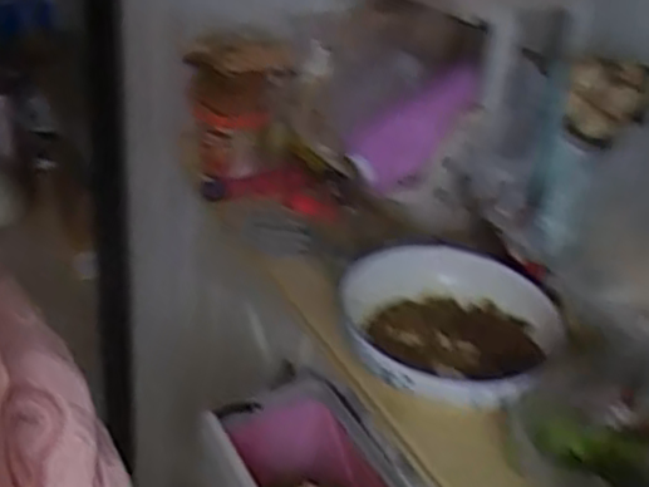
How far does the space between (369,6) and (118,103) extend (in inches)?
14.70

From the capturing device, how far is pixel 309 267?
100.9 centimetres

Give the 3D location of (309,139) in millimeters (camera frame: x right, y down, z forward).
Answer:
(-20, -136, 1113)

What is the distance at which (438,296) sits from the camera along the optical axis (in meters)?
0.983

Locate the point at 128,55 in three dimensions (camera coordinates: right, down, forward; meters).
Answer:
(-0.260, -0.249, 1.115)

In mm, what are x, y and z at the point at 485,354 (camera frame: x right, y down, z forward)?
(172, 119, 916)

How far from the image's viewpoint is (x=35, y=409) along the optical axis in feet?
0.914

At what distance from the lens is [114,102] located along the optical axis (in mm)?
1177

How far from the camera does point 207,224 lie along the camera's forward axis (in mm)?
1208

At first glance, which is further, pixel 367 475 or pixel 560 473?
pixel 367 475

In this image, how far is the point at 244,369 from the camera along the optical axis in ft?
4.093

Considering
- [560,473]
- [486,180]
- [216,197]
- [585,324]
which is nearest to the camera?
[560,473]

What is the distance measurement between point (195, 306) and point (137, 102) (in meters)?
0.324

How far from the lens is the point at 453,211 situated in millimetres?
1050

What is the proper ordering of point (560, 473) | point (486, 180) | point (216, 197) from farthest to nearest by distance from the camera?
point (216, 197) → point (486, 180) → point (560, 473)

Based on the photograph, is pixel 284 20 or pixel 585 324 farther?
pixel 284 20

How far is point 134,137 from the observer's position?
1225mm

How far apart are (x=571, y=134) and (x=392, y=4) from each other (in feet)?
1.064

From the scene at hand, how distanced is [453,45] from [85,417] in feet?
2.990

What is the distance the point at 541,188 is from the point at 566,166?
37mm

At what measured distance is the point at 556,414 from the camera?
777 millimetres

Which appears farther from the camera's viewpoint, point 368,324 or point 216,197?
point 216,197

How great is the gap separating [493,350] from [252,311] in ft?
1.260
